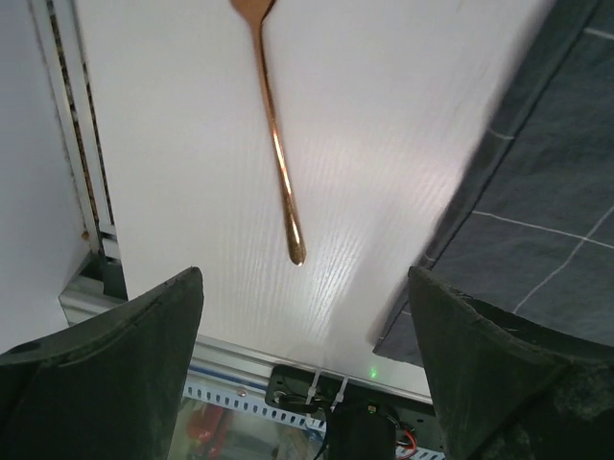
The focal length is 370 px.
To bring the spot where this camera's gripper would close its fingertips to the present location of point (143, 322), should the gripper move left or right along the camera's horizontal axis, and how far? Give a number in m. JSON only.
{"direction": "left", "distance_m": 0.041}

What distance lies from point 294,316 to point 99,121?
0.652ft

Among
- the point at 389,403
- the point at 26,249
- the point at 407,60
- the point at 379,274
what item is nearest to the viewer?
the point at 407,60

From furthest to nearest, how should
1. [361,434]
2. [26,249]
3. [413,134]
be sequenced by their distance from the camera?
[361,434] → [26,249] → [413,134]

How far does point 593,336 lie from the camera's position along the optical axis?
0.255 metres

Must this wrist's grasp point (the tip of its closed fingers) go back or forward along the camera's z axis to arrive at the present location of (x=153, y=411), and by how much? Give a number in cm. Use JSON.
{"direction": "back", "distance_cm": 4.6}

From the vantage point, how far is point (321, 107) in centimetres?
19.7

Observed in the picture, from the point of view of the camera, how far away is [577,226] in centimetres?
20.4

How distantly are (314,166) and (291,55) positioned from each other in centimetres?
6.2

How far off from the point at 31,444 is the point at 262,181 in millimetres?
184

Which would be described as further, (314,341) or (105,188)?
(314,341)

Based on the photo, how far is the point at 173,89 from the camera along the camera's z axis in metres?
0.206

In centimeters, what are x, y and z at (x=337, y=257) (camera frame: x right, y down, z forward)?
(1.9, 1.8, 26.0)

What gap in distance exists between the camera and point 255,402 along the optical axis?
0.411 meters

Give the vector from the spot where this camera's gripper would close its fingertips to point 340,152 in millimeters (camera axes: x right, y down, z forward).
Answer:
(19, -63, 62)

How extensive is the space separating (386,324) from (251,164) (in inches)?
6.19

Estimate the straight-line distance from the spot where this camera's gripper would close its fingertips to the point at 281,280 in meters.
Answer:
0.139

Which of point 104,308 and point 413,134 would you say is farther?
point 104,308

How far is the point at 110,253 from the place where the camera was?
328 millimetres

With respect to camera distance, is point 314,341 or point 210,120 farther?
point 314,341

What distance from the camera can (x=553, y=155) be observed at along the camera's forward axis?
0.182 metres

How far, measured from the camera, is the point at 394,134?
7.82 inches

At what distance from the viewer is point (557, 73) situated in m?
0.159

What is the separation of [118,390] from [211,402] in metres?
0.393

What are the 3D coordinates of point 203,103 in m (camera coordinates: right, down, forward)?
(-0.059, -0.071, 0.208)

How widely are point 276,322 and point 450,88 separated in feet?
0.738

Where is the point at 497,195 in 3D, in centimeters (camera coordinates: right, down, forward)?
(10.1, -1.9, 20.1)
